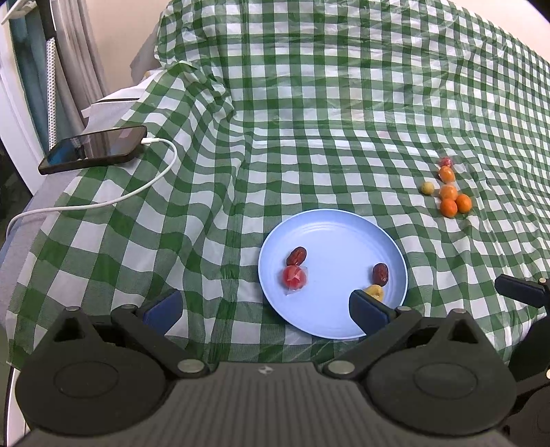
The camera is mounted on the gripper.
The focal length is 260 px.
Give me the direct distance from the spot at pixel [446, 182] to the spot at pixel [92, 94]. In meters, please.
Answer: About 1.099 m, straight-line.
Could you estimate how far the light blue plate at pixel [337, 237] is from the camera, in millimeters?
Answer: 367 mm, roughly.
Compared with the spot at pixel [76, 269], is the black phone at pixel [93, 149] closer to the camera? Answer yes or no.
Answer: no
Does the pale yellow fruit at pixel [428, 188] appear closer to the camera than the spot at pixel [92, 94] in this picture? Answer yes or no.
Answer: yes
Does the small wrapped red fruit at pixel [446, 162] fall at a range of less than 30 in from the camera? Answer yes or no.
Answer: yes
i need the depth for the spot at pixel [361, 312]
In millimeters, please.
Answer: 119 mm from the camera.
